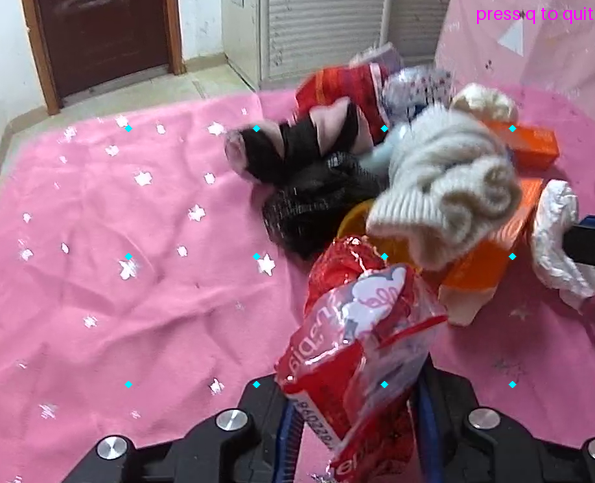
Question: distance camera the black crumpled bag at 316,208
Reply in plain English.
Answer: The camera depth at the black crumpled bag at 316,208 is 187 mm.

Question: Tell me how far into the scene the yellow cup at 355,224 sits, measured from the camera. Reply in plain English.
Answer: The z-distance from the camera to the yellow cup at 355,224 is 179 mm.

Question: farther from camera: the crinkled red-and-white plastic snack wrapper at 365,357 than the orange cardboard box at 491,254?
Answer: no

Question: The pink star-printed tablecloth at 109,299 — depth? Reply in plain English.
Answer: The picture puts the pink star-printed tablecloth at 109,299 at a depth of 186 mm.

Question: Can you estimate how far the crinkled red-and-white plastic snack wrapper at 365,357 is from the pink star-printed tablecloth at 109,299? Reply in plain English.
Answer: The distance of the pink star-printed tablecloth at 109,299 from the crinkled red-and-white plastic snack wrapper at 365,357 is about 156 mm.

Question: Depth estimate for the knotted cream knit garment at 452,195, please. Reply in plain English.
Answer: The camera depth at the knotted cream knit garment at 452,195 is 137 mm.

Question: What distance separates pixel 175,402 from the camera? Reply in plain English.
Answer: The distance between the lens and pixel 175,402 is 150 mm.

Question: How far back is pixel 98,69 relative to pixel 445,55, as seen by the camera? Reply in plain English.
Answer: The difference in camera distance, pixel 98,69 minus pixel 445,55, is 493 mm.

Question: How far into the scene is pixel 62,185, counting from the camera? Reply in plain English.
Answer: The camera depth at pixel 62,185 is 255 mm.

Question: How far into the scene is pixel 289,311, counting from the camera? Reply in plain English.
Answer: Looking through the camera, pixel 289,311 is about 181 mm away.

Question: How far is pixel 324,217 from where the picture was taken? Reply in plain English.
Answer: Pixel 324,217 is at a depth of 188 mm.

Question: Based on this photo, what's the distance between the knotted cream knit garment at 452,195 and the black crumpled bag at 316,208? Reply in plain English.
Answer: The vector from the knotted cream knit garment at 452,195 to the black crumpled bag at 316,208 has a length of 69 mm.

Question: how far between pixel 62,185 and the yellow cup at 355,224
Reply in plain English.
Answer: The distance separating pixel 62,185 and the yellow cup at 355,224 is roughly 217 mm.

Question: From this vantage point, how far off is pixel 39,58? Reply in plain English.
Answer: The range from the camera to pixel 39,58 is 1762 mm.

